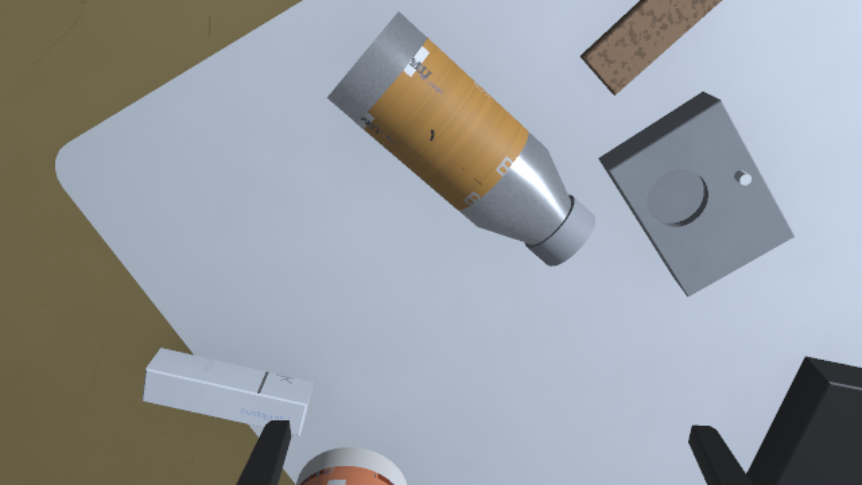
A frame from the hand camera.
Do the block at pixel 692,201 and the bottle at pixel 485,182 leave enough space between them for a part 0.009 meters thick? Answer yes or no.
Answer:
Yes
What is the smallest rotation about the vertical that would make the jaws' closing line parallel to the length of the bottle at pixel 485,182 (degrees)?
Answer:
42
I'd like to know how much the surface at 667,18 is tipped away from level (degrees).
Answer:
0
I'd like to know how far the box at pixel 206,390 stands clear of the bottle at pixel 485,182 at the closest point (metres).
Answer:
0.127
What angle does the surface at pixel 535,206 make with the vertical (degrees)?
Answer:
66
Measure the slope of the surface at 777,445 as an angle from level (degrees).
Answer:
90
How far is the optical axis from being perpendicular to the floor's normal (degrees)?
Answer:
68
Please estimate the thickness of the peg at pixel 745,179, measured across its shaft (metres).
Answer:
0.005
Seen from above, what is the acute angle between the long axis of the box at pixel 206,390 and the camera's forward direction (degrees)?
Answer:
77
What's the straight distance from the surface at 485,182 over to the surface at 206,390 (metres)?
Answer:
0.177
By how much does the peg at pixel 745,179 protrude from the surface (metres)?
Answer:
0.006
